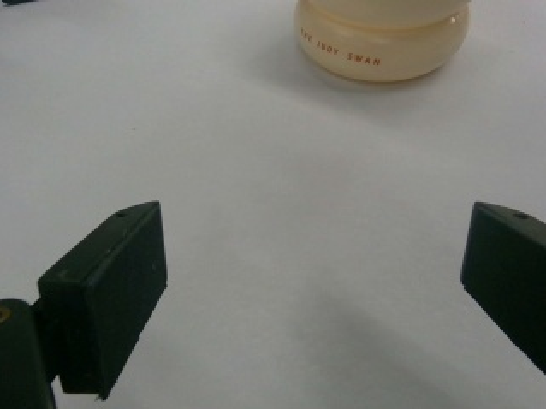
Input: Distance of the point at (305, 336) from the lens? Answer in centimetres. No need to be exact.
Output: 14 centimetres
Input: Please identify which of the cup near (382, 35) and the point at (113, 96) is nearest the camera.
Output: the cup near (382, 35)
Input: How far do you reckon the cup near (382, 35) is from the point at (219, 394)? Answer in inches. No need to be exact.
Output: 7 inches
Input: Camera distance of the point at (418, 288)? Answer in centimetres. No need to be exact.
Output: 15 centimetres
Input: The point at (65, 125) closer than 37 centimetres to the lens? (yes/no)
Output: yes
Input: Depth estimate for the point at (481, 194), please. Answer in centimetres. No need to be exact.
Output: 17 centimetres
